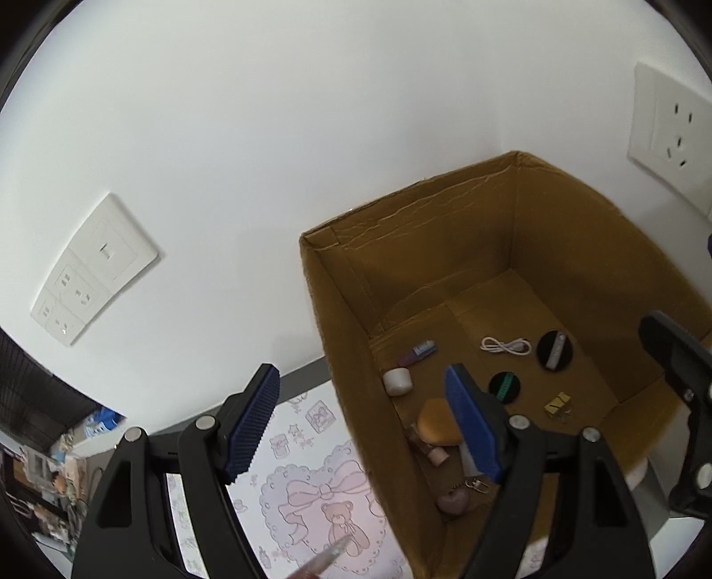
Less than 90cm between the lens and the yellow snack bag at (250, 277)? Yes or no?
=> yellow snack bag not visible
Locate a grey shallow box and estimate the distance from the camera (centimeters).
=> no grey shallow box in this image
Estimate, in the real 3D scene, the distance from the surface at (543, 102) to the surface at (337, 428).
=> 46.5cm
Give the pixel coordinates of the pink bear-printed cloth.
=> (321, 481)
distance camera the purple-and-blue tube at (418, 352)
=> 35.1cm
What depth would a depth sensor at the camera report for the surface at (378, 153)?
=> 23.7cm
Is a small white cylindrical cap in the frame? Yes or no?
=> yes
